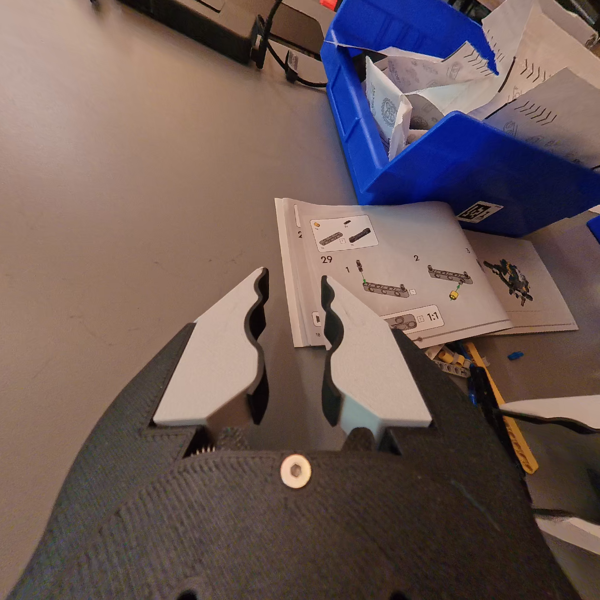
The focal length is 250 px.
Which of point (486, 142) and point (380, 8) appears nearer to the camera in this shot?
point (486, 142)

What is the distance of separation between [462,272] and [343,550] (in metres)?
0.221

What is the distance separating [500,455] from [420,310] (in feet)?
0.483

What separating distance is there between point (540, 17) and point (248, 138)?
0.677ft

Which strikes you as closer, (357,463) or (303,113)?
(357,463)

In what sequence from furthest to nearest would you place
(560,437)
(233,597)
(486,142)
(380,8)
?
(380,8) → (560,437) → (486,142) → (233,597)

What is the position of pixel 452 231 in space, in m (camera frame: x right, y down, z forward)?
(0.137, -0.062, 0.226)

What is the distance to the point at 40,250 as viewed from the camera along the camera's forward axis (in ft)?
0.442

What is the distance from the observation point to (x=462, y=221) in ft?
0.930

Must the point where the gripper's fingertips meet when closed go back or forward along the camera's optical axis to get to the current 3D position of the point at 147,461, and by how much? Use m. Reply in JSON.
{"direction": "back", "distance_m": 0.098}

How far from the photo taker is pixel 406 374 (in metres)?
0.075

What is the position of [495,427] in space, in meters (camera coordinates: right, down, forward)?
(0.146, 0.095, 0.187)

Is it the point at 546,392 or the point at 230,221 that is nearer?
the point at 230,221

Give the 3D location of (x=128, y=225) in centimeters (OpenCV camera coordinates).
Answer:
(-10.7, -4.6, 15.7)

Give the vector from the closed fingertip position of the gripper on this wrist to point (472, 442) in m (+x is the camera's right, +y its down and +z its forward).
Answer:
(0.041, 0.048, -0.094)

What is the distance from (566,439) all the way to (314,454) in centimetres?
30.9

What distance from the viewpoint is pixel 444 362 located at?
202mm

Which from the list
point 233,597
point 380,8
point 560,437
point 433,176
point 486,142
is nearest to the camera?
point 233,597

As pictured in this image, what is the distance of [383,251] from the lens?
0.211 m

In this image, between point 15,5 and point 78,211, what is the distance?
0.191 m

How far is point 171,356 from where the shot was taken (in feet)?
0.266

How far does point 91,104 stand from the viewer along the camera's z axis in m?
0.181

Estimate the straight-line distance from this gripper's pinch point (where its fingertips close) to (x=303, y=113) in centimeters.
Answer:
22.3

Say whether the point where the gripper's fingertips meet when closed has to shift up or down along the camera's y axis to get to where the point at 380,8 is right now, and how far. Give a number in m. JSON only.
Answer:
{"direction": "up", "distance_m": 0.277}

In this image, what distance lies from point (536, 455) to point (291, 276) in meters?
0.248

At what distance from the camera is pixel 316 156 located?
0.253 m

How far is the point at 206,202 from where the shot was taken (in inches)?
7.29
